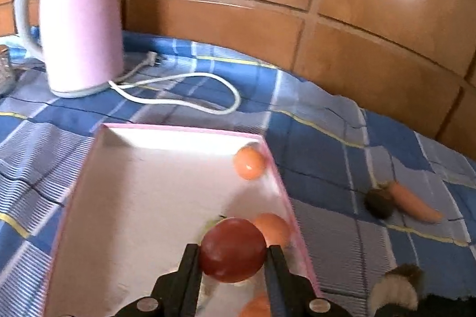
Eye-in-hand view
Q: Give me the width of the red fruit @ 233,250, please. Answer in a sentence.
A: Side to side, the width of the red fruit @ 233,250 is about 2.9 cm.
Q: Depth of the pink kettle from the viewer? Answer in a sentence.
A: From the look of it, the pink kettle is 31.4 cm from the camera.
